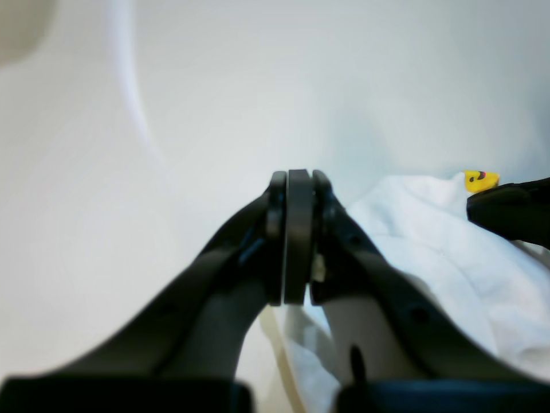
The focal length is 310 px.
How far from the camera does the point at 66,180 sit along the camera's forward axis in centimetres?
20.9

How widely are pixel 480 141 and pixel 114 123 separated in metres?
0.309

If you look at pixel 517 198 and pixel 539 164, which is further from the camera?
pixel 539 164

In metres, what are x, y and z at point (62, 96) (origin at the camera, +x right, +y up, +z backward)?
(-0.144, 0.075, -0.224)

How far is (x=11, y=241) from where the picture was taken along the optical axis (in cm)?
19.4

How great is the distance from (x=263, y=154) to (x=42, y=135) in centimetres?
14.5

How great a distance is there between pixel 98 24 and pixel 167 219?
6.36 inches

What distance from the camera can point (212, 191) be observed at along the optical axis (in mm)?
223

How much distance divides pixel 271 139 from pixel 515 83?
27.8 cm

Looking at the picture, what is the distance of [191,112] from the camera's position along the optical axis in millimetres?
237

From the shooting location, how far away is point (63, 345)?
0.183 m

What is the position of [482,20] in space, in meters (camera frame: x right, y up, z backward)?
(0.232, 0.208, -0.329)

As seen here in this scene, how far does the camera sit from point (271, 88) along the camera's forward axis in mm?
256

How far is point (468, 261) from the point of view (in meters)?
0.222

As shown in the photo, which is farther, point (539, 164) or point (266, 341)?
point (539, 164)

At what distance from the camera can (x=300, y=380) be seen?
195 mm

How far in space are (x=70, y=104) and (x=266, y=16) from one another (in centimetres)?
17.2

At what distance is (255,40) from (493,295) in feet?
0.904

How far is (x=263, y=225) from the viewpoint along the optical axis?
3.63 inches

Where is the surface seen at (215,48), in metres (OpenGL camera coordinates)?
(-0.047, 0.128, -0.258)
